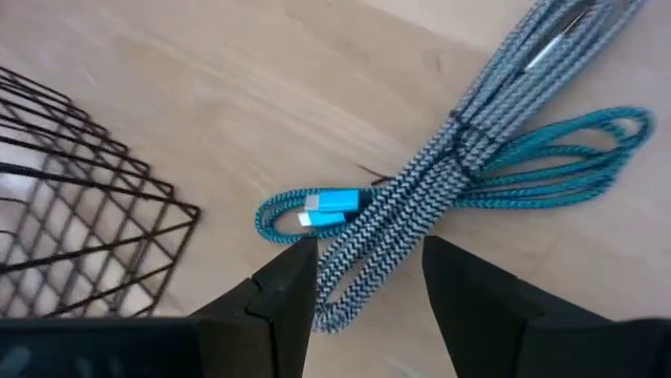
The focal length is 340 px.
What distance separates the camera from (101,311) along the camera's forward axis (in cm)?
22.2

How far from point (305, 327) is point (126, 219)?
182 millimetres

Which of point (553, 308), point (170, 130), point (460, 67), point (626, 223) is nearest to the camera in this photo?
point (553, 308)

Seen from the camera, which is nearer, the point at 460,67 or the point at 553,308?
the point at 553,308

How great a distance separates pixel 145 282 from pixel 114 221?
4.8cm

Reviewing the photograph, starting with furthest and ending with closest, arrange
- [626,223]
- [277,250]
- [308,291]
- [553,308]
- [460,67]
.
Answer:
[277,250] > [460,67] > [626,223] > [308,291] > [553,308]

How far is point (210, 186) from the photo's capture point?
0.19 metres

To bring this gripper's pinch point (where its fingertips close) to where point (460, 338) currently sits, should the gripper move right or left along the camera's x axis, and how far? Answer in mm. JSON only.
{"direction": "right", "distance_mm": 19}

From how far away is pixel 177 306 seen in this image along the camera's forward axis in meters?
0.20

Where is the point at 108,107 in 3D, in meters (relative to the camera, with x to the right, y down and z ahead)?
(-0.154, -0.056, 0.226)

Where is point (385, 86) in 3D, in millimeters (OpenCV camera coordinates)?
(22, -46, 151)

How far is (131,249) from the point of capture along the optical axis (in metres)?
0.21

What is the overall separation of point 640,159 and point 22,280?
1.266 feet

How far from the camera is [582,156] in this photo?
4.76 inches

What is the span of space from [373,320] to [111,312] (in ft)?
0.58

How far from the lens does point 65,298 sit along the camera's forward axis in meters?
0.24

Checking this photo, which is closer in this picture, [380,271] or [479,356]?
[479,356]

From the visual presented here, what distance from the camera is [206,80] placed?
193 millimetres

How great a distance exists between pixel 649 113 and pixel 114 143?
0.884ft

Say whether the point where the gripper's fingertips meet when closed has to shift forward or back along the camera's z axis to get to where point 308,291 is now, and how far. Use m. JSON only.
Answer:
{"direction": "back", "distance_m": 0.023}

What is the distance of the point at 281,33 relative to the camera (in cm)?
17.3

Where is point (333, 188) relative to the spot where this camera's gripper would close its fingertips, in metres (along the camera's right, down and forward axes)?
(-0.012, -0.020, 0.048)

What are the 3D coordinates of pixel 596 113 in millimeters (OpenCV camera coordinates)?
(89, -27, 115)

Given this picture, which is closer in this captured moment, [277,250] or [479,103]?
[479,103]

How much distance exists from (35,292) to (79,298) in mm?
52

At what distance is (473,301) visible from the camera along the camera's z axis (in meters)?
0.07

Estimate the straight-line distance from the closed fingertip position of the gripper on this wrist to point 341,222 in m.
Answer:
0.04
